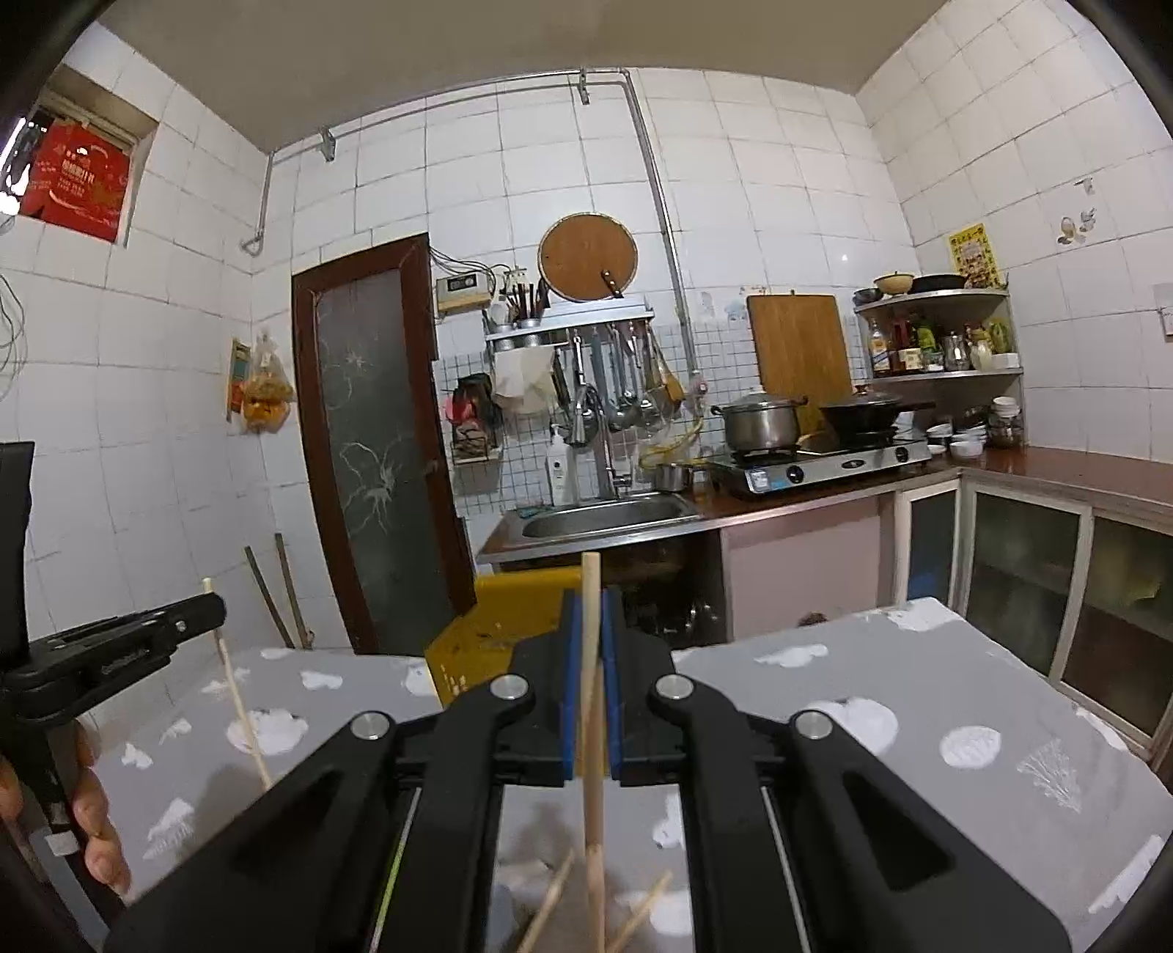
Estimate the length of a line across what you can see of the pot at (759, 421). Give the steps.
Physical size: about 17.4 cm
Opposite edges: (758, 392), (763, 451)
Size in the image = sqrt((763 - 758)^2 + (451 - 392)^2) = 59 px
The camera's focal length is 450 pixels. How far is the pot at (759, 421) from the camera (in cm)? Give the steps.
Distance = focal length * physical size / size in the image = 450 * 17.4 / 59 = 132.7 cm
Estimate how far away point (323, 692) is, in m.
0.465
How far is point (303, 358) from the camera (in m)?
1.546
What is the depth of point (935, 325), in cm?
143.2
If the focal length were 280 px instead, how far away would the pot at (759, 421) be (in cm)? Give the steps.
Distance = focal length * physical size / size in the image = 280 * 17.4 / 59 = 82.6 cm
